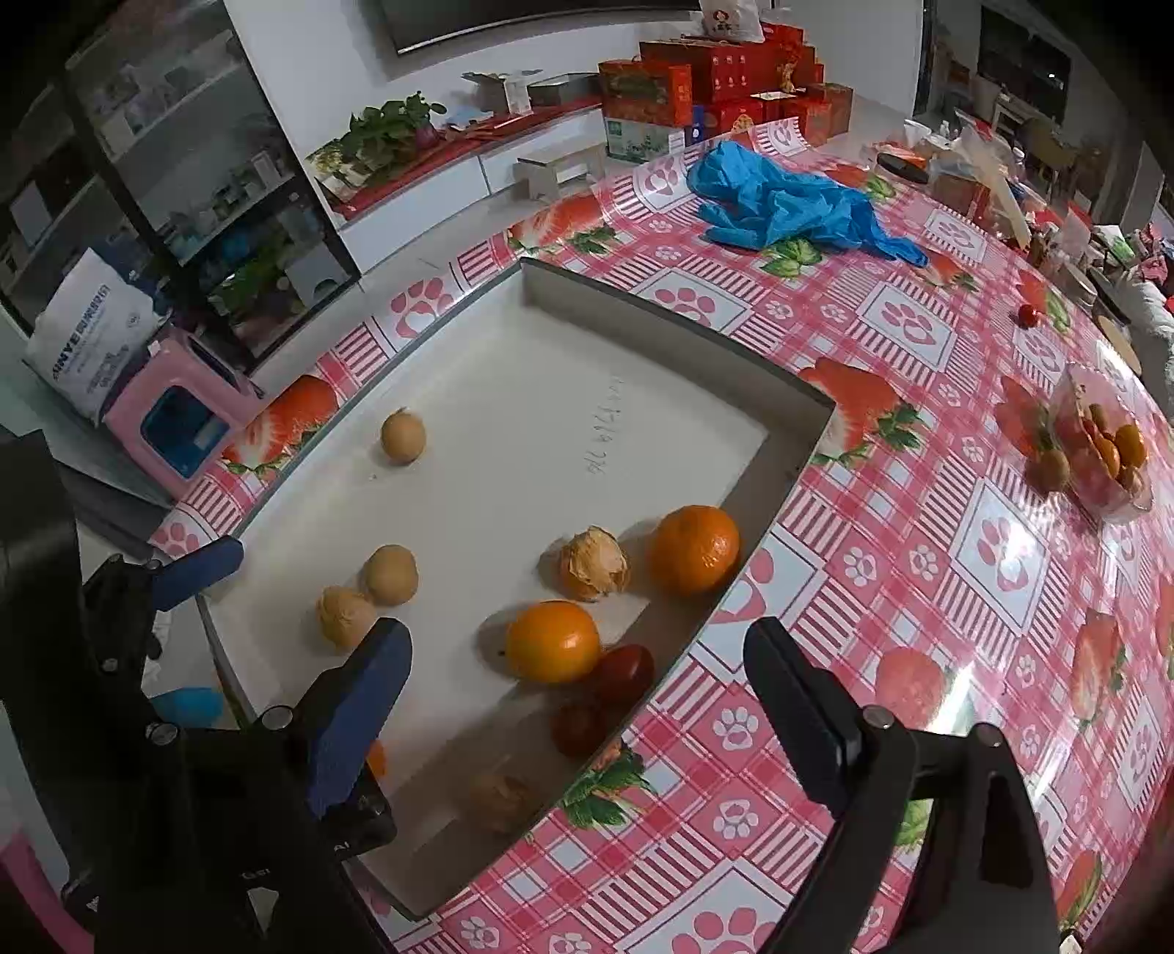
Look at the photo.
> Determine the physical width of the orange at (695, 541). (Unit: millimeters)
33 mm or so.
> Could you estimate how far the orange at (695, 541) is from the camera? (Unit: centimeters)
Depth: 16.4 cm.
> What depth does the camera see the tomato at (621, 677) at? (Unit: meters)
0.157 m from the camera.
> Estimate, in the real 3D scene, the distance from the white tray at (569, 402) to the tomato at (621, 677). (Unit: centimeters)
I get 14.5 cm.
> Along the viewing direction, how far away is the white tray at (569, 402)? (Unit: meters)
Looks like 0.239 m.
